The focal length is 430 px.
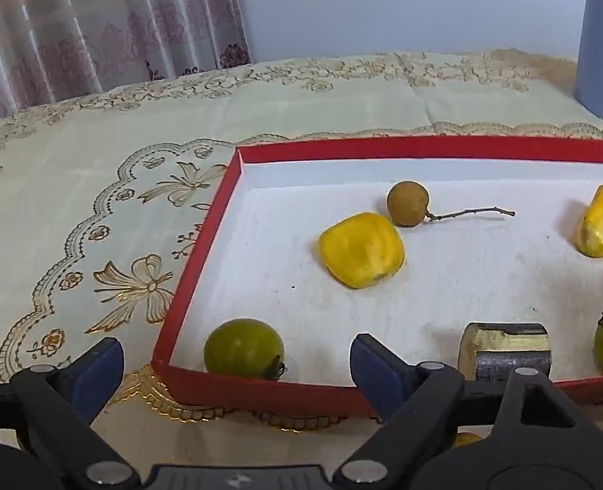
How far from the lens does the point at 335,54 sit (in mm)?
1173

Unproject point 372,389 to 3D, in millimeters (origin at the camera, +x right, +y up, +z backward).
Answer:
(22, -42, -122)

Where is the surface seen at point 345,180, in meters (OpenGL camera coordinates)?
(0.032, 0.046, -0.311)

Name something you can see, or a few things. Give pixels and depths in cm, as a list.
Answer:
- red-rimmed tray [192,283]: 21.8 cm
- patterned tablecloth [9,214]: 34.3 cm
- twig [470,211]: 27.3 cm

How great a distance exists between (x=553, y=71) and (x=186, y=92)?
49.5 centimetres

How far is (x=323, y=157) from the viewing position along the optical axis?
30.6 cm

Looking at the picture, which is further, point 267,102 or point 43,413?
point 267,102

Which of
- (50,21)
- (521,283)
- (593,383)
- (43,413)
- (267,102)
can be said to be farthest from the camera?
(50,21)

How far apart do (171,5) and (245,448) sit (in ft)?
3.855

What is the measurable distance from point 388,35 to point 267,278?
105.5 centimetres

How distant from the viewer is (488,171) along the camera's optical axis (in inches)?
11.63

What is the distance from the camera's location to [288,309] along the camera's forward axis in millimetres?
229

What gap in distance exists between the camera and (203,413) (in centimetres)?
18.6

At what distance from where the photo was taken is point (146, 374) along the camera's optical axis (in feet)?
0.669

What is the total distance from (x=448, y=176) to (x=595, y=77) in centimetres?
27.3

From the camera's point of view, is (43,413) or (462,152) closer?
(43,413)

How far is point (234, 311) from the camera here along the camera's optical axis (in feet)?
0.759

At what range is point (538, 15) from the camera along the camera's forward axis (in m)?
0.896
